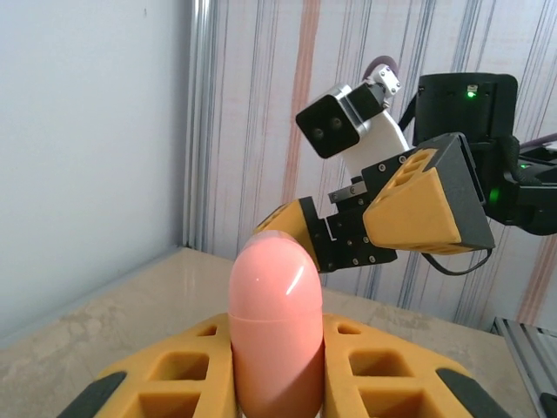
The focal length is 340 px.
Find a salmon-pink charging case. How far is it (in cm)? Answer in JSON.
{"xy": [275, 311], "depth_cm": 6.7}
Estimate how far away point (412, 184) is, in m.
0.15
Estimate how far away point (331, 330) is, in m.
0.08
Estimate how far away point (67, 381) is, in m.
0.43
